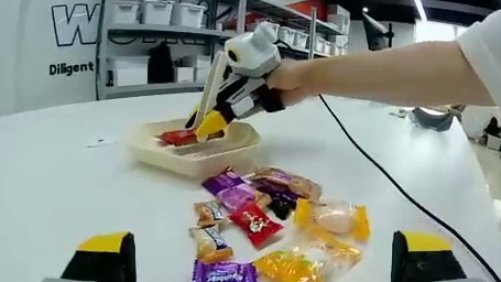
Measured across, the loose wrapped sweets at (270, 227) comes to 2.4 centimetres.
